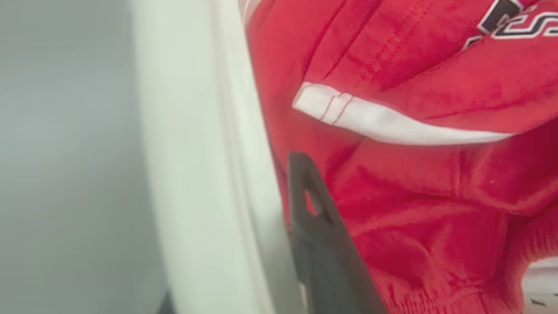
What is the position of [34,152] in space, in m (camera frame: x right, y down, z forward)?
(-0.130, -0.002, 0.213)

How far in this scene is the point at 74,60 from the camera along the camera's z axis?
0.217 m

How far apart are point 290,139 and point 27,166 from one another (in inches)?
5.60

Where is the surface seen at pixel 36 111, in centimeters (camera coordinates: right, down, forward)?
(-12.9, -2.4, 21.3)

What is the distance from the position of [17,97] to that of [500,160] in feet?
0.773

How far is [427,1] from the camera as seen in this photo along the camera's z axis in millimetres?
163

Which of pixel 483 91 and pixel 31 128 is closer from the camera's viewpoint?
pixel 483 91

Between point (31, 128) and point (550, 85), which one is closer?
point (550, 85)

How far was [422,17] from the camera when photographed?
0.539ft

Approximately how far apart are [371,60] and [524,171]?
77mm

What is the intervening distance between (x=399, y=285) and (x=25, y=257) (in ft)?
0.620

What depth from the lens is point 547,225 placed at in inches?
6.10

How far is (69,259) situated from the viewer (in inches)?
8.64

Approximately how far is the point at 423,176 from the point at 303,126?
56 millimetres

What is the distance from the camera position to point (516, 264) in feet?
0.550

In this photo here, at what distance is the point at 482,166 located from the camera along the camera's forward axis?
165mm

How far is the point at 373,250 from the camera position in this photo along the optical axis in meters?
0.178

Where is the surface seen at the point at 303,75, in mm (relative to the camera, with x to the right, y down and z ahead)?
(11, -37, 184)

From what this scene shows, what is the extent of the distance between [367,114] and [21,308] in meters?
0.205

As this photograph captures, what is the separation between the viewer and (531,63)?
0.494ft
